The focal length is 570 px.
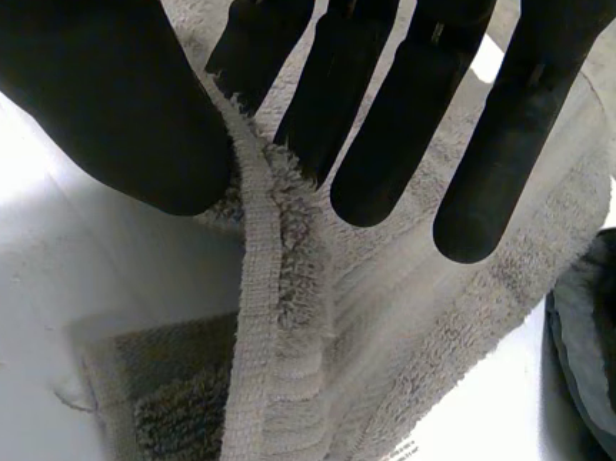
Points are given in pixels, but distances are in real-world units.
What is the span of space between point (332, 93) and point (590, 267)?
25.0 cm

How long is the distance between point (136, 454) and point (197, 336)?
0.036 metres

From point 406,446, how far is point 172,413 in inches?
3.35

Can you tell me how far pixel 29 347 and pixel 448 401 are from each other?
0.477ft

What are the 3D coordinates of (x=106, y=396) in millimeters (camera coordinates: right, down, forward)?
(-47, 39, 129)

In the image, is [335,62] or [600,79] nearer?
[335,62]

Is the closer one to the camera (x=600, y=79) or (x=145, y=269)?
(x=145, y=269)

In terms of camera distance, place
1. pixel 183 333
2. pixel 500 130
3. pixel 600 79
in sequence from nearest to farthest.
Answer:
pixel 500 130
pixel 183 333
pixel 600 79

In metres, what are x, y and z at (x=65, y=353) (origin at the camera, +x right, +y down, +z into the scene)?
(-0.057, 0.029, 0.130)

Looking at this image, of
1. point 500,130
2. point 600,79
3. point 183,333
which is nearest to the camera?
point 500,130

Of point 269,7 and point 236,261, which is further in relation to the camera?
point 236,261

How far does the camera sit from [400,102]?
13.0 cm

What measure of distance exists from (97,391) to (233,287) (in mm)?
54

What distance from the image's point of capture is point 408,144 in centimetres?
13.0

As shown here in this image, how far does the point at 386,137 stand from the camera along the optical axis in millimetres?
130

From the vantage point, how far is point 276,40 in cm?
13.2

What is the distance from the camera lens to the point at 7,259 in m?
0.134

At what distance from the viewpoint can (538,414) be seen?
9.26 inches

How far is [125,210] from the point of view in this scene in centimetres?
16.3

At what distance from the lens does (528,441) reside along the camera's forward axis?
221mm

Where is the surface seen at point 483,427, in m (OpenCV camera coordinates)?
(0.066, 0.074, 0.212)

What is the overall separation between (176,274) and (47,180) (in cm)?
4.4

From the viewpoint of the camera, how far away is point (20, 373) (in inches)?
4.78
